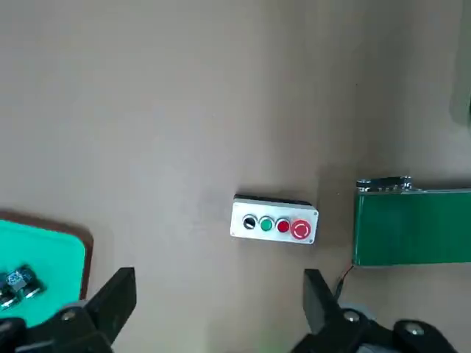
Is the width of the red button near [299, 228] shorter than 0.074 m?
Yes.
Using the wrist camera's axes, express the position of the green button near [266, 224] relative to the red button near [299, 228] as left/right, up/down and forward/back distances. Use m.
Left by 0.065 m, then up by 0.006 m, then forward by 0.006 m.
